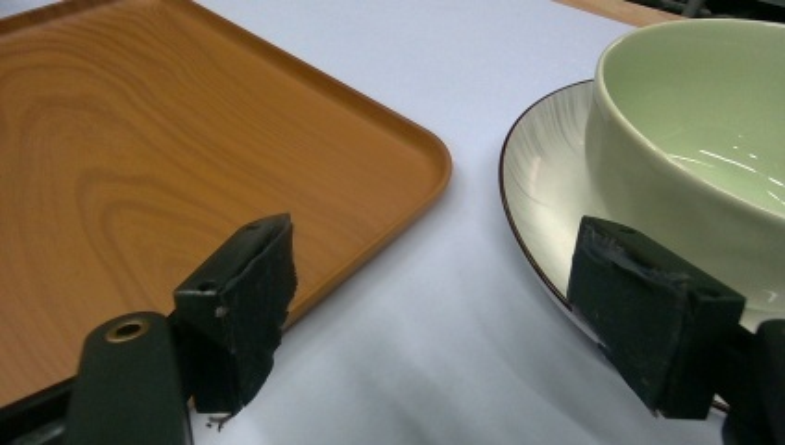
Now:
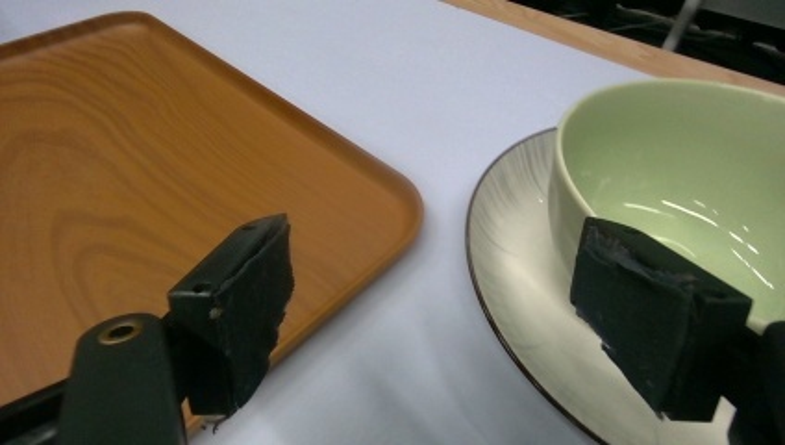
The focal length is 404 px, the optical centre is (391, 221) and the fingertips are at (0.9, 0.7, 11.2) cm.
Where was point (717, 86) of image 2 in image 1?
[761, 23]
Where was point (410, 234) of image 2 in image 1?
[438, 187]
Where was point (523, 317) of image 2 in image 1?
[561, 265]
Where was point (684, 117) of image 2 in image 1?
[723, 59]
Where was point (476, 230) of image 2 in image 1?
[509, 183]
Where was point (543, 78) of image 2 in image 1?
[564, 42]
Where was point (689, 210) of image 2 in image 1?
[726, 158]
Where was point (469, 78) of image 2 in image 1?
[488, 43]
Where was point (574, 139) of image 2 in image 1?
[614, 82]
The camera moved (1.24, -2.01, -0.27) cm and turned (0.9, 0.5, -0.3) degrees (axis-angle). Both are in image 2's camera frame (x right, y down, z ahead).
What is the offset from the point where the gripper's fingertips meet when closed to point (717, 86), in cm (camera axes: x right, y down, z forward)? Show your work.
Same point in image 1: (761, 23)
Lens distortion: small
Without the rotation = (761, 23) rotated by (-0.9, -0.5, 0.3) degrees = (753, 34)
Shift in y = 34 − 86 = -52 px
Pixels from centre = 34 − 221 = -187 px
Depth = (focal length × move down − pixels from centre × move ahead) ÷ shift = (404 × (-2.01) − (-187) × (-0.27)) ÷ (-52) = (-812.04 − 50.49) ÷ (-52) = -862.53 ÷ (-52) = 16.6 cm
Right of the camera = (x − centre x) × depth ÷ focal length = (717 − 391) × 16.6 ÷ 404 = 13.4 cm
Down from the camera = (y − centre y) × depth ÷ focal length = (86 − 221) × 16.6 ÷ 404 = -5.5 cm
From the fingertips = (right, down, depth) − fingertips = (13.4, -5.5, 16.6) − (0.9, 0.7, 11.2) = (12.5, -6.2, 5.4) cm
Would the fingertips close on that exact spot? no
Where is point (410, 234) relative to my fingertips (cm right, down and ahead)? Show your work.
Same point in image 1: (438, 187)
Lens distortion: small
Without the rotation = (438, 187) rotated by (-0.9, -0.5, 0.3) degrees = (435, 194)
Shift in y = 194 − 234 = -40 px
Pixels from centre = 194 − 221 = -27 px
Depth = (focal length × move down − pixels from centre × move ahead) ÷ shift = (404 × (-2.01) − (-27) × (-0.27)) ÷ (-40) = (-812.04 − 7.29) ÷ (-40) = -819.33 ÷ (-40) = 20.5 cm
Right of the camera = (x − centre x) × depth ÷ focal length = (410 − 391) × 20.5 ÷ 404 = 1.0 cm
Down from the camera = (y − centre y) × depth ÷ focal length = (234 − 221) × 20.5 ÷ 404 = 0.7 cm
From the fingertips = (right, down, depth) − fingertips = (1.0, 0.7, 20.5) − (0.9, 0.7, 11.2) = (0.1, 0.0, 9.3) cm
Would the fingertips close on that exact spot? no
